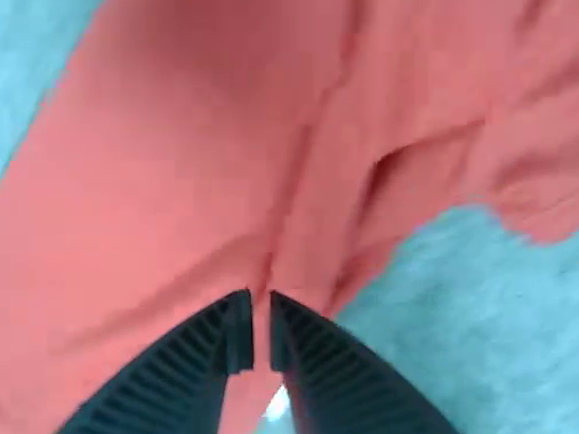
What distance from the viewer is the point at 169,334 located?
0.360 feet

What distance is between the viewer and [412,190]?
0.197 m

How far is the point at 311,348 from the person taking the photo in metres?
0.108

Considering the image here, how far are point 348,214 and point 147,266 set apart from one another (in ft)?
0.276

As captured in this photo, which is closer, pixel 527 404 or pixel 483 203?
pixel 483 203

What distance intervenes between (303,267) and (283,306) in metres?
0.083

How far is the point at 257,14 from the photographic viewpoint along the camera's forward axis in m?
0.182

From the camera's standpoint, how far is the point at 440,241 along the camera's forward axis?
0.202 m

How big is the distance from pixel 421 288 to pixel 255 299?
0.067m

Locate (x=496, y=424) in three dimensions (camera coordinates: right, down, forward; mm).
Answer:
(88, 88, 221)

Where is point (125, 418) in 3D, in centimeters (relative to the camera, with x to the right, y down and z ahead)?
(-2.8, 3.4, 8.7)

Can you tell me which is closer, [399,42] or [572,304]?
[399,42]

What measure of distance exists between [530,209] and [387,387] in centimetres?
13.2

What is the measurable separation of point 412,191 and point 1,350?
0.611 feet

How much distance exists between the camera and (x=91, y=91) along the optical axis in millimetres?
193

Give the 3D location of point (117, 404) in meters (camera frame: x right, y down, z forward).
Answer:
(-0.030, 0.033, 0.090)

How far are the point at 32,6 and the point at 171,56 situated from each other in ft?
0.176

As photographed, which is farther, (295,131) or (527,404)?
(527,404)

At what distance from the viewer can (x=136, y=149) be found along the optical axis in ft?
0.648

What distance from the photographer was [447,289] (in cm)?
20.7

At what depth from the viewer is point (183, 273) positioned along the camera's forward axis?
0.688 feet
